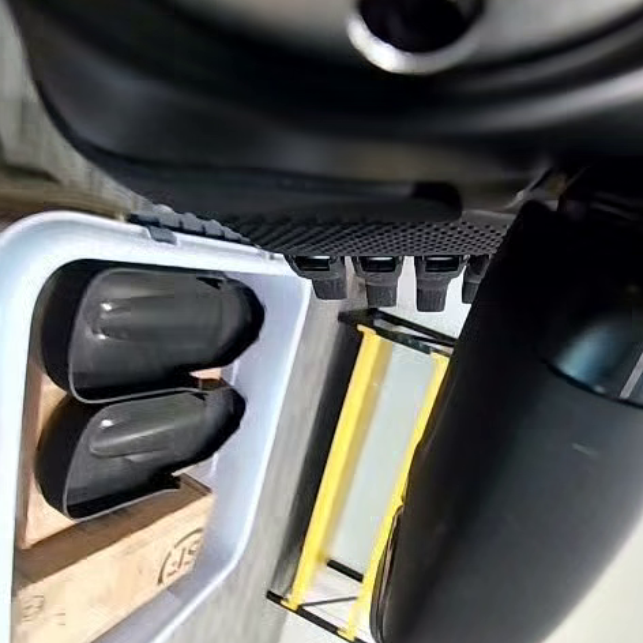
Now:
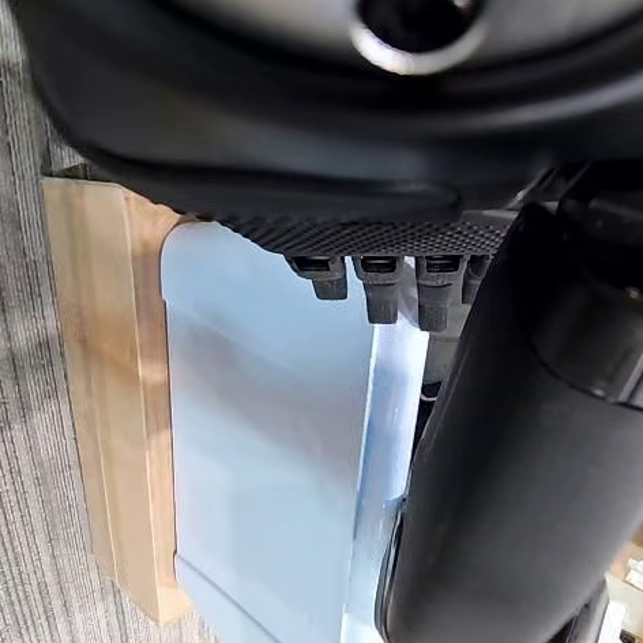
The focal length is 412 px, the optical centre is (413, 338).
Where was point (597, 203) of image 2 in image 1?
on the gripper
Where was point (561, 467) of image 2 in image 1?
on the gripper
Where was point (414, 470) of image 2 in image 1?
on the gripper
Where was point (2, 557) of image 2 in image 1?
out of view
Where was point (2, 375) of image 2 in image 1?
out of view
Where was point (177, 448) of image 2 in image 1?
out of view
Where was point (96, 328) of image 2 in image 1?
out of view
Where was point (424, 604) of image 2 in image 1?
on the gripper
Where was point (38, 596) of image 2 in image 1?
out of view
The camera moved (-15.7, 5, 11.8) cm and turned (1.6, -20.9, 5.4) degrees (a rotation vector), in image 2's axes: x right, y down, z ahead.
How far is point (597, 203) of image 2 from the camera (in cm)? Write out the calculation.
In image 1: it moves with the camera, so can't triangulate
Depth ≈ 5.3 cm
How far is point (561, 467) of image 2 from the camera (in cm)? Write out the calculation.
In image 1: it moves with the camera, so can't triangulate
Depth ≈ 6.4 cm
